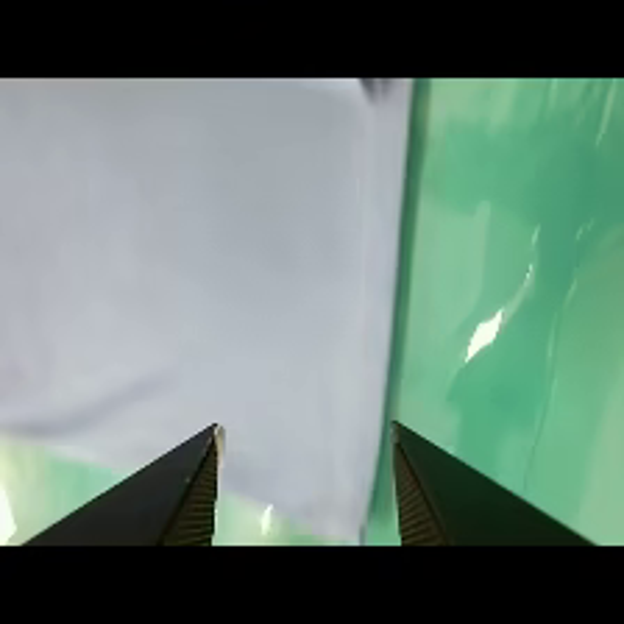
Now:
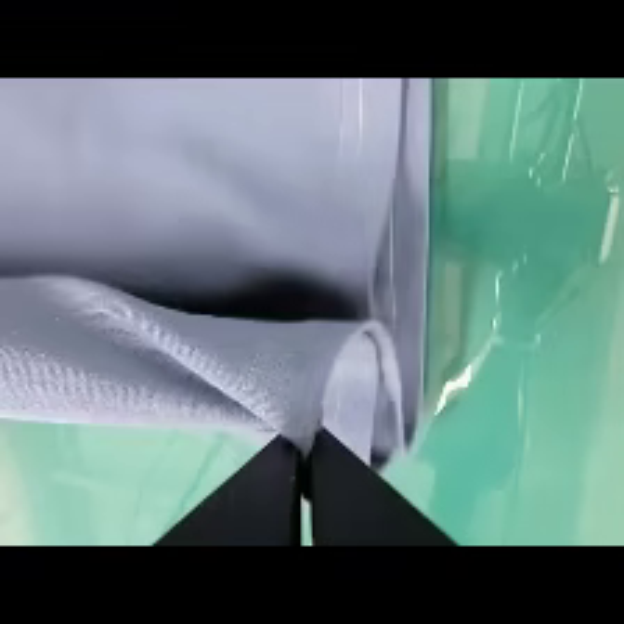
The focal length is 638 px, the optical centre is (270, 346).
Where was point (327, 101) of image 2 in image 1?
out of view
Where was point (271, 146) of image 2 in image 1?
out of view
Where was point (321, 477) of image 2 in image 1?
on the gripper
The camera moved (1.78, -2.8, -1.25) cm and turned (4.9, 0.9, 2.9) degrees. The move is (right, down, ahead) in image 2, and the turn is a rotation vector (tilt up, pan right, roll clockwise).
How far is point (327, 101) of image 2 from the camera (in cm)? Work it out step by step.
Same point in image 1: out of view, so can't triangulate
Depth by eye ≈ 20.3 cm
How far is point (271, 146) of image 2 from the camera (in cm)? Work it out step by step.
Same point in image 1: out of view, so can't triangulate
Depth by eye ≈ 21.3 cm
